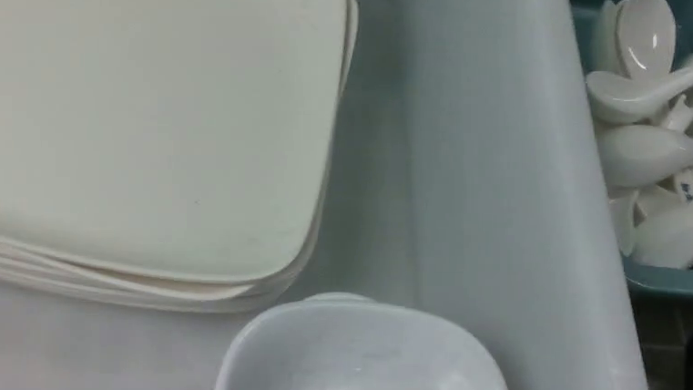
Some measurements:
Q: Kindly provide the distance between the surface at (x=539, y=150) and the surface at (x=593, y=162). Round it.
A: approx 1 in
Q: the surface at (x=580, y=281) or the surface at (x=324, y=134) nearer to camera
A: The nearer one is the surface at (x=580, y=281).
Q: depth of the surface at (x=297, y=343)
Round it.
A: About 13 in.
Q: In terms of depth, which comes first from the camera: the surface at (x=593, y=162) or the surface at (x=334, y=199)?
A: That's the surface at (x=593, y=162).
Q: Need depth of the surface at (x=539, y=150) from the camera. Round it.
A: Estimated at 15 in.
